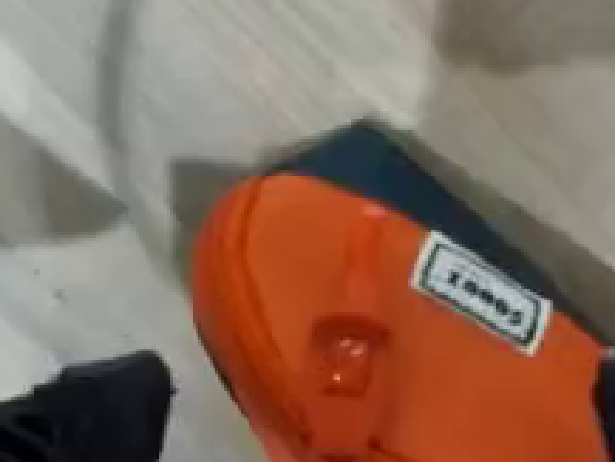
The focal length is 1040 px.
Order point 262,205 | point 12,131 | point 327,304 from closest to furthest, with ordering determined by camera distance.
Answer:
point 327,304 → point 262,205 → point 12,131

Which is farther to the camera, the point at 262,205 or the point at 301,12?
the point at 301,12

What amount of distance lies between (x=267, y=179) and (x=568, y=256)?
0.305 feet

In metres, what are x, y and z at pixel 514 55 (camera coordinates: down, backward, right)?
(-0.047, -0.281, 0.056)

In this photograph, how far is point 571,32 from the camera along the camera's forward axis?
0.277 metres

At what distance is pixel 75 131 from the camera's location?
307mm

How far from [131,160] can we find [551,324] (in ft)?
0.425

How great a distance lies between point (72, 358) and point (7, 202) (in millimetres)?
54

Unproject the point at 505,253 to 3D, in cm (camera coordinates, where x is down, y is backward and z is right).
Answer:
(0.6, -28.7, 5.6)

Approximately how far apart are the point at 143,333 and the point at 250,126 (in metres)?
0.076

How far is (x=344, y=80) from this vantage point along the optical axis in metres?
0.290

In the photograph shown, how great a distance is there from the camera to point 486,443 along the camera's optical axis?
228mm

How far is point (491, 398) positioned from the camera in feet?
0.781

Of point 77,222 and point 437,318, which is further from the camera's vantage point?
point 77,222

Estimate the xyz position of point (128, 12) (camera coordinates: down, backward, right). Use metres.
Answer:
(-0.059, -0.293, -0.048)

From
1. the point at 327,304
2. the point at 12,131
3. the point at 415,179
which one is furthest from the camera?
the point at 12,131

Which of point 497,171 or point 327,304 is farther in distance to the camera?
point 497,171

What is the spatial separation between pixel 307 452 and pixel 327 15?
123 millimetres

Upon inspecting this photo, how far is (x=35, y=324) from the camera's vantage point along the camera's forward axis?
0.331 m

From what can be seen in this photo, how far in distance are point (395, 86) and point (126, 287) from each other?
0.104 metres

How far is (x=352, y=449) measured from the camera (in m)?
0.215

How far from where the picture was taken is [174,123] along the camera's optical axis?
302 millimetres

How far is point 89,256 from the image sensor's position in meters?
0.321
